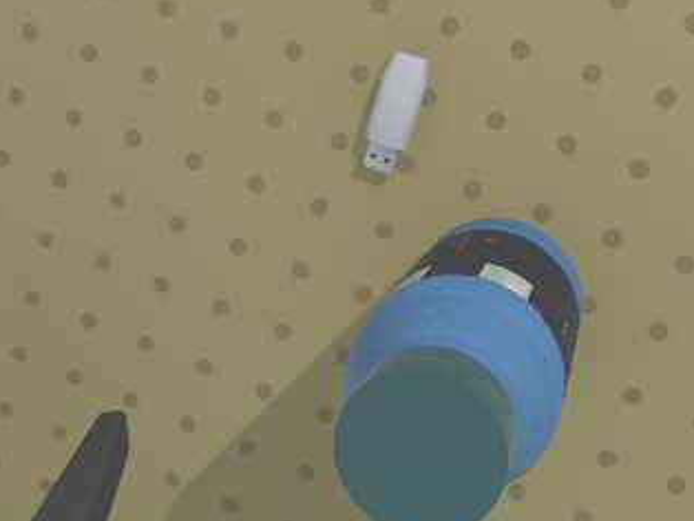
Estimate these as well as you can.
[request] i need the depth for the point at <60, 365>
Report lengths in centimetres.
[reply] Roughly 32.1 cm.
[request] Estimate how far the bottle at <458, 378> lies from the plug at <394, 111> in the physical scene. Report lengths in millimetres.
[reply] Around 103 mm.
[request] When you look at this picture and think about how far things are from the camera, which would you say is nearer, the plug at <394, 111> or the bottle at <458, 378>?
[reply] The bottle sits closer.
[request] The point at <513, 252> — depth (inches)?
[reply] It's 9.7 in away.
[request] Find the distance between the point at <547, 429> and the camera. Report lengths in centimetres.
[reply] Somewhere near 21.1 cm.
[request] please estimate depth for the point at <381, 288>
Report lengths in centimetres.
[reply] Estimated at 29.0 cm.
